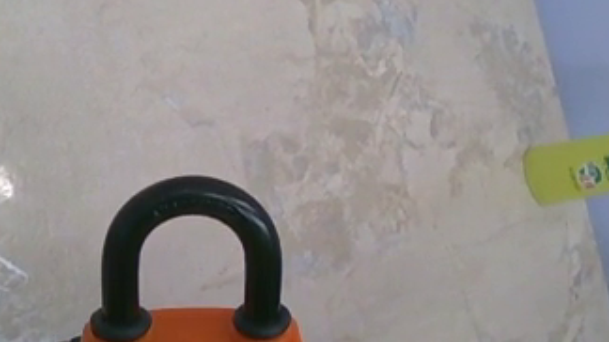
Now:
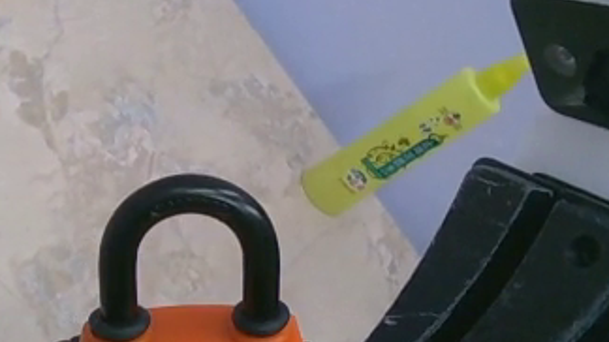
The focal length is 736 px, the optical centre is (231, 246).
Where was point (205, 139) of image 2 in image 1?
[451, 78]
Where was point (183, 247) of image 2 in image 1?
[398, 181]
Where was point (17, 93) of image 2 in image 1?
out of view
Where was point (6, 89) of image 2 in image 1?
out of view
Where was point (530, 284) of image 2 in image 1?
moved
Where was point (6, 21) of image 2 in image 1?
out of view
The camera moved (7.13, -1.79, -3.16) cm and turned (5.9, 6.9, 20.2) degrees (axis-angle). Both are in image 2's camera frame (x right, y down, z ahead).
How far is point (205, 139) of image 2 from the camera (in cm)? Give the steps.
Same point in image 1: (451, 78)
Lens distortion: small
With the camera's turn undone = (451, 78) rotated by (-5.9, -6.9, -20.2) degrees = (301, 111)
Disparity in x = 301 − 205 = 96 px
Pixels from centre = 301 − 231 = 70 px
Depth = (focal length × move right − pixels from centre × move ahead) / disparity = (736 × 7.13 − 70 × (-3.16)) / 96 = (5247.68 − (-221.2)) / 96 = 5468.88 / 96 = 57.0 cm
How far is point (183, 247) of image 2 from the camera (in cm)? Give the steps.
Same point in image 1: (398, 181)
Lens distortion: small
With the camera's turn undone = (398, 181) rotated by (-5.9, -6.9, -20.2) degrees = (289, 219)
Disparity in x = 289 − 183 = 106 px
Pixels from centre = 289 − 231 = 58 px
Depth = (focal length × move right − pixels from centre × move ahead) / disparity = (736 × 7.13 − 58 × (-3.16)) / 106 = (5247.68 − (-183.28)) / 106 = 5430.96 / 106 = 51.2 cm
